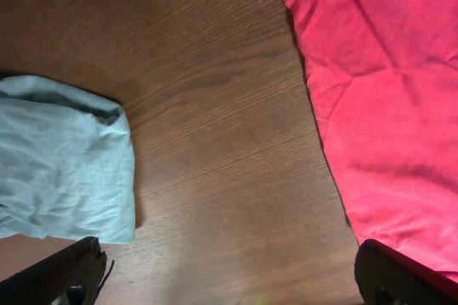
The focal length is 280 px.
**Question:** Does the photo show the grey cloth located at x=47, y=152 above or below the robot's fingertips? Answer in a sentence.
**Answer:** In the photo, the grey cloth located at x=47, y=152 is above the robot's fingertips.

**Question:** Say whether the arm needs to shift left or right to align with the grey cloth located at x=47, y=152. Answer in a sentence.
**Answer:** Relative to my fingers, the grey cloth located at x=47, y=152 is on my left.

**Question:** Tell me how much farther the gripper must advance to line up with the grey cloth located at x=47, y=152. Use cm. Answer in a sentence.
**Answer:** The fingertips would come level with the grey cloth located at x=47, y=152 after a forward move of 20.3 cm.

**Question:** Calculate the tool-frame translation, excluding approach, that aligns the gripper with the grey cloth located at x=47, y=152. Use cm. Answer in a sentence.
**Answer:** The alignment correction needed for the grey cloth located at x=47, y=152 in the end effector's frame is 20.3 cm left and 5.6 cm down.

